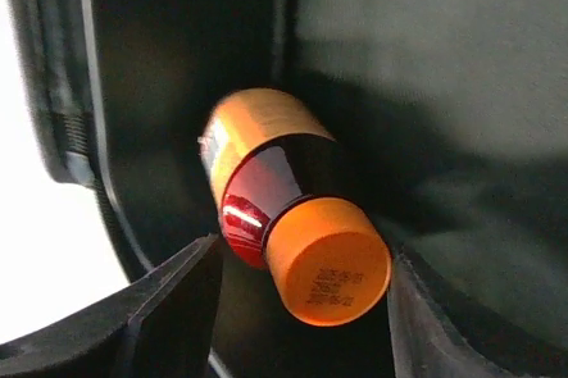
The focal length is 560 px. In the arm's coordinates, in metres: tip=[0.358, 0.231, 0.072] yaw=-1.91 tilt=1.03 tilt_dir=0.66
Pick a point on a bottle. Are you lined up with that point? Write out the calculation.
Bottle: at (299, 231)
Spot straight below the gripper: (439, 203)
Offset right in the image ≈ 0.011 m (measured in the arm's xy plane; from this camera angle, the point appears left of the landing spot)
Offset up in the image ≈ 0.012 m (measured in the arm's xy plane; from this camera angle, the point appears below the landing spot)
Image right, in the arm's axes = (cos(yaw), sin(yaw)) = (cos(-1.91), sin(-1.91)) = (-0.333, -0.943)
Image up, in the arm's axes = (-sin(yaw), cos(yaw)) = (0.943, -0.333)
Move = offset right * image right + offset up * image up = 0.011 * (-0.333, -0.943) + 0.012 * (0.943, -0.333) = (0.008, -0.014) m
Goal = tip + move = (0.358, 0.231) + (0.008, -0.014) = (0.366, 0.217) m
Distance to move = sqrt(0.008^2 + (-0.014)^2) = 0.016 m
Lined up (within 0.02 m)? 0.016 < 0.02, so yes
